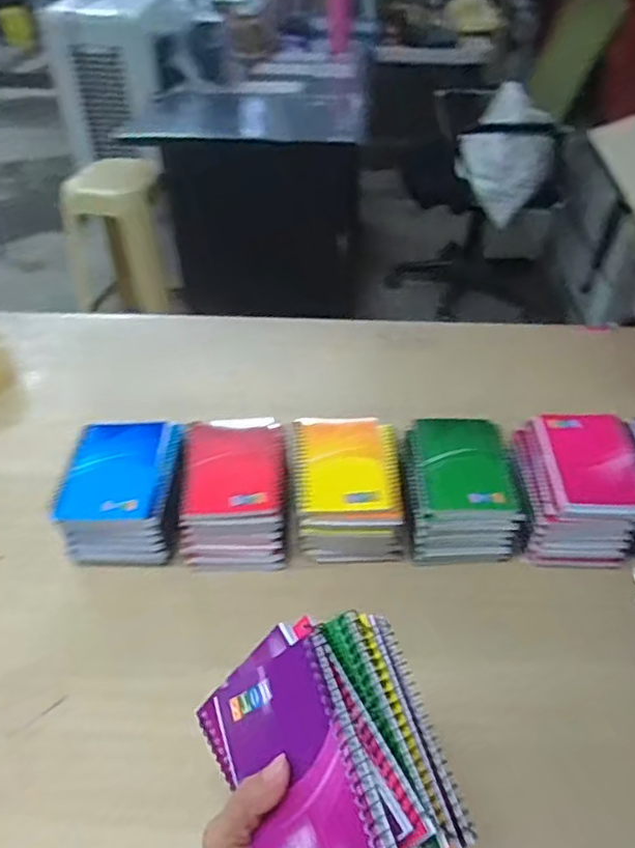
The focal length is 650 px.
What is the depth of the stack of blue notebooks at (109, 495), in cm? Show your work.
Endpoints: (118, 422), (119, 566)
True size ~ 13.9 cm
Size in pixels = sqrt((119 - 118)**2 + (566 - 422)**2) = 144 px
Depth = focal length * true size / size in pixels = 650 * 13.9 / 144 = 62.7 cm
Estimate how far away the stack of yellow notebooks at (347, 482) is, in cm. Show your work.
Endpoints: (347, 420), (347, 563)
True size ~ 14.2 cm
Size in pixels = 563 - 420 = 143 px
Depth = focal length * true size / size in pixels = 650 * 14.2 / 143 = 64.5 cm
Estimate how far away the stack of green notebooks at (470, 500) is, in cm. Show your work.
Endpoints: (463, 419), (463, 561)
True size ~ 14.1 cm
Size in pixels = 561 - 419 = 142 px
Depth = focal length * true size / size in pixels = 650 * 14.1 / 142 = 64.5 cm
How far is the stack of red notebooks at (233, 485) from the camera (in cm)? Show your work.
Endpoints: (233, 420), (233, 569)
True size ~ 14.5 cm
Size in pixels = 569 - 420 = 149 px
Depth = focal length * true size / size in pixels = 650 * 14.5 / 149 = 63.3 cm
